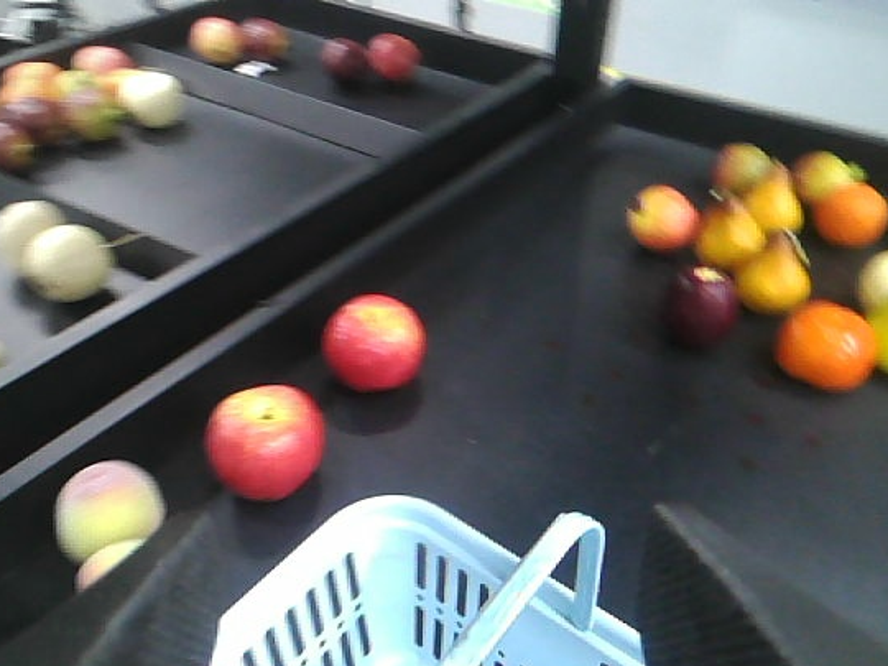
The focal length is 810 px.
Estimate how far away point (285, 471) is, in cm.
66.1
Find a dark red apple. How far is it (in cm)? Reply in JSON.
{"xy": [701, 305], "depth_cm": 81.1}
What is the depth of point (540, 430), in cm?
77.5
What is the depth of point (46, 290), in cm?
89.5
